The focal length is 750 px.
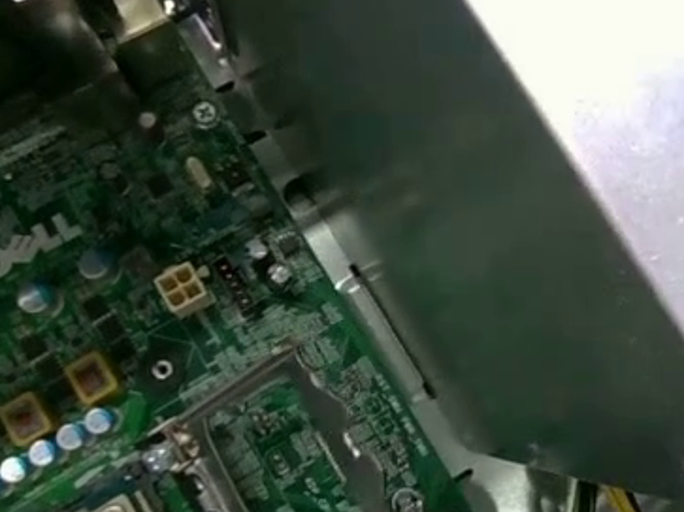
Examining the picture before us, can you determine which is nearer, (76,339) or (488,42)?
(488,42)

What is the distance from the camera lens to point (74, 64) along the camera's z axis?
0.185m

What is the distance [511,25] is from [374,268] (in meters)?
0.126

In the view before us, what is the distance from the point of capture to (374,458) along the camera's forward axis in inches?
7.74

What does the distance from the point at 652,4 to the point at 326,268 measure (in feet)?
0.491

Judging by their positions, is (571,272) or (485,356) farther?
(485,356)

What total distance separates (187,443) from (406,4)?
14.3cm

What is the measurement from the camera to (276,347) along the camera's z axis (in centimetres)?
20.2

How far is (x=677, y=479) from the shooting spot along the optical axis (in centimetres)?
8.1

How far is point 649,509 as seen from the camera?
205 millimetres

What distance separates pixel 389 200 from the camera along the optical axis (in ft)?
0.452

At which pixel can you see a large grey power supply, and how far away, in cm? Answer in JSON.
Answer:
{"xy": [667, 98], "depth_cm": 6.7}

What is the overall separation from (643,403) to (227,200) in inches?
5.89

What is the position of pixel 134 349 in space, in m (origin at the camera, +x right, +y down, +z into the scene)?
(-0.054, 0.024, 0.200)

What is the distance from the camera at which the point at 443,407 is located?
20.4 cm

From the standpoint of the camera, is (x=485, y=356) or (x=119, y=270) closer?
(x=485, y=356)

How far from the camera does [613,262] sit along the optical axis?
0.068 m

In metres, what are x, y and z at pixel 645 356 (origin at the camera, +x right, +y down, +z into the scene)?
(0.030, 0.010, 0.072)
